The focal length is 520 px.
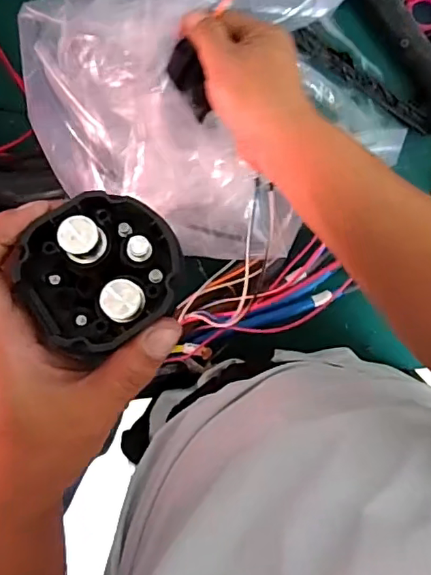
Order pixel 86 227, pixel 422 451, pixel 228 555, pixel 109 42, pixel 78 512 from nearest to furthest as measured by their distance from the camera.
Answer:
pixel 86 227 < pixel 228 555 < pixel 422 451 < pixel 109 42 < pixel 78 512

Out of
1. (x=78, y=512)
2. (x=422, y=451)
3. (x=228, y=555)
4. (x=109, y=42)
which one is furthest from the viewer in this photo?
(x=78, y=512)

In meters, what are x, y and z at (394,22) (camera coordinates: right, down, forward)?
(0.179, -0.266, 0.482)

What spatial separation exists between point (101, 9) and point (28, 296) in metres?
0.269

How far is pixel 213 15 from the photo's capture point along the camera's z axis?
1.124ft

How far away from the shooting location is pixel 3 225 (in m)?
0.228

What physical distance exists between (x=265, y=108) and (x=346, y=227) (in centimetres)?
8.9

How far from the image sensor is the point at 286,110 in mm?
305

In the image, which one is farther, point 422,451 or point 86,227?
point 422,451

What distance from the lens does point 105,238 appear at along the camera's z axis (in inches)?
10.08

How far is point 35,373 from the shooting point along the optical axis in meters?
0.244

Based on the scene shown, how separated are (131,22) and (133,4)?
0.52 inches

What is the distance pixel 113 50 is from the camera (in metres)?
0.399

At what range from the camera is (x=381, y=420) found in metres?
0.337

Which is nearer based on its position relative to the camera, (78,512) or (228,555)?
(228,555)

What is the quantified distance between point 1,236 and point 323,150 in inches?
7.36

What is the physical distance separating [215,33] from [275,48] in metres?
0.045

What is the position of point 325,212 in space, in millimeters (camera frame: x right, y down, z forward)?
(70, -49, 322)

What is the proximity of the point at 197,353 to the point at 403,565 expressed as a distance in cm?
29.3

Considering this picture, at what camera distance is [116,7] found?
39.0cm

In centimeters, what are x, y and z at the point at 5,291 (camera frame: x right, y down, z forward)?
(-9.3, 0.0, 24.0)

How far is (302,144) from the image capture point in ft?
1.016
